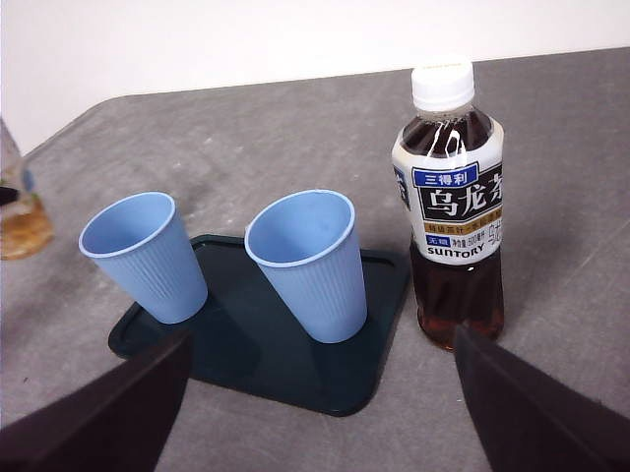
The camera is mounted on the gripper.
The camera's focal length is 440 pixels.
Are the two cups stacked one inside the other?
No, they are apart from each other.
What's the distance to pixel (514, 441) from the camera position?
0.091 meters
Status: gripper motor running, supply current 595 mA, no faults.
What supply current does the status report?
595 mA
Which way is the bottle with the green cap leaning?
The cap is white, and the bottle is upright.
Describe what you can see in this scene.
Two light blue cups are on a dark tray, with a labelled bottle of dark tea to the right on a grey surface. Blurry dark gripper fingers show at the bottom, and a blurry orange-brown object is at the left edge.
depth check: pixel (489, 151) vs the tray at pixel (247, 343), which is farther
The tray at pixel (247, 343)
